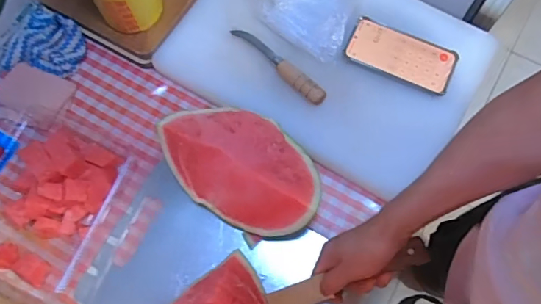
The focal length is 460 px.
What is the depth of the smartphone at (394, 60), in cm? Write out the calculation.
Edges: (351, 35), (451, 74)
True span across the view ≈ 15.8 cm
Span in pixels = √((451 - 351)² + (74 - 35)²) = 107 px
Distance = focal length × true span / span in pixels = 460 × 15.8 / 107 = 67.9 cm
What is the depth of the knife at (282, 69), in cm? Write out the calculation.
Edges: (237, 29), (323, 101)
True span across the view ≈ 16.3 cm
Span in pixels = √((323 - 237)² + (101 - 29)²) = 112 px
Distance = focal length × true span / span in pixels = 460 × 16.3 / 112 = 66.9 cm
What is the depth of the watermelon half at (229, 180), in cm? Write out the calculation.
Edges: (164, 117), (315, 215)
True span across the view ≈ 23.6 cm
Span in pixels = √((315 - 164)² + (215 - 117)²) = 180 px
Distance = focal length × true span / span in pixels = 460 × 23.6 / 180 = 60.3 cm
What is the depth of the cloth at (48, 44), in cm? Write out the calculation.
Edges: (0, 45), (86, 45)
True span across the view ≈ 13.3 cm
Span in pixels = 86 - 0 = 86 px
Distance = focal length × true span / span in pixels = 460 × 13.3 / 86 = 71.1 cm
